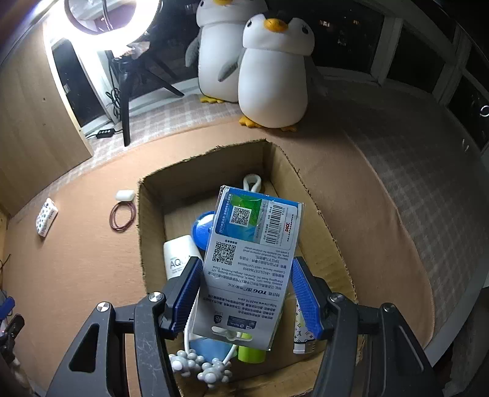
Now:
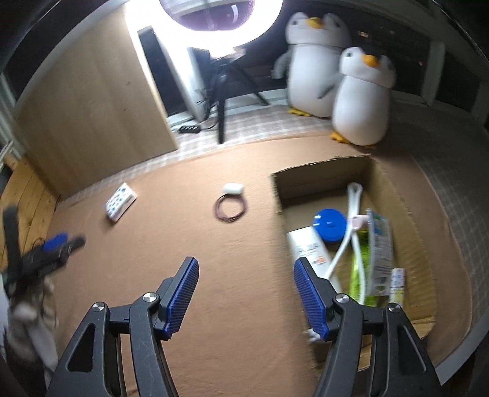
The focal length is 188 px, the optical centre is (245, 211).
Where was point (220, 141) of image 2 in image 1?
[125, 144]
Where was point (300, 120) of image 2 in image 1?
[211, 108]
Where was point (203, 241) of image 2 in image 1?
[101, 253]
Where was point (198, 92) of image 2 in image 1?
[108, 95]
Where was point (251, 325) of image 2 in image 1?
hidden
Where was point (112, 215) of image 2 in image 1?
[39, 232]
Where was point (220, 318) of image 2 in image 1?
hidden
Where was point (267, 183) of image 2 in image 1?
hidden
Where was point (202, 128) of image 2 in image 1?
[115, 131]
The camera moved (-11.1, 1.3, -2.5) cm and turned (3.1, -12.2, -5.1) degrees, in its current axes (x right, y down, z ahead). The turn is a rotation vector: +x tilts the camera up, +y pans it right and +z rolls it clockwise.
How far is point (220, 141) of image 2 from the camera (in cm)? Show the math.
In image 1: (125, 144)
Lens distortion: too large to triangulate
Depth ≈ 40.3 cm
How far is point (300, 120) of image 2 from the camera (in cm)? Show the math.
In image 1: (211, 108)
Lens distortion: too large to triangulate
Depth ≈ 40.3 cm
